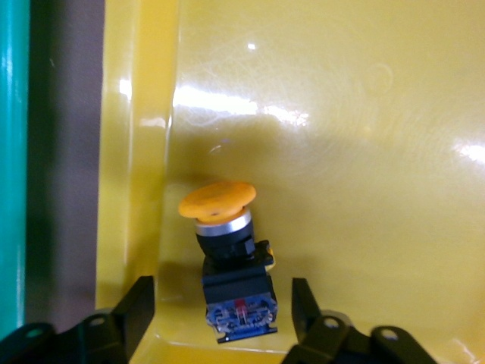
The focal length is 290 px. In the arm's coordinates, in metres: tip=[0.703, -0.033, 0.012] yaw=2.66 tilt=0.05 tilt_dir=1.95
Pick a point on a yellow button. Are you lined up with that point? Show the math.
Yellow button: at (226, 258)
Spot straight below the gripper: (225, 290)
Offset right in the picture ≈ 0.002 m
Offset up in the picture ≈ 0.025 m
Picture right, in the arm's axes = (cos(yaw), sin(yaw)) = (cos(2.66), sin(2.66)) = (-0.886, 0.463)
Picture up, in the arm's axes = (-sin(yaw), cos(yaw)) = (-0.463, -0.886)
Move = offset right × picture right + offset up × picture up = 0.002 × (-0.886, 0.463) + 0.025 × (-0.463, -0.886) = (-0.013, -0.021) m
New position = tip + move = (0.703, -0.033) + (-0.013, -0.021) = (0.690, -0.054) m
Length of the move = √((-0.013)² + (-0.021)²) = 0.025 m
Lined up (within 0.02 m)? 0.025 ≥ 0.02, so no
